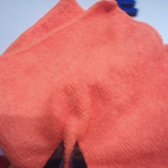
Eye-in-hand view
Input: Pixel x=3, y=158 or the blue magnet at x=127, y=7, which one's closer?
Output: pixel x=3, y=158
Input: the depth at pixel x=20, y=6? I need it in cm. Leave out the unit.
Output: 17.1
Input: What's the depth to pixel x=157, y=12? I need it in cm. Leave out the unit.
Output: 17.9
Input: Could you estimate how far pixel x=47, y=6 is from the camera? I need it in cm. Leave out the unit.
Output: 17.3
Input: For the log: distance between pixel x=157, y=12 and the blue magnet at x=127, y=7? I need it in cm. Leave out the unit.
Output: 3.4
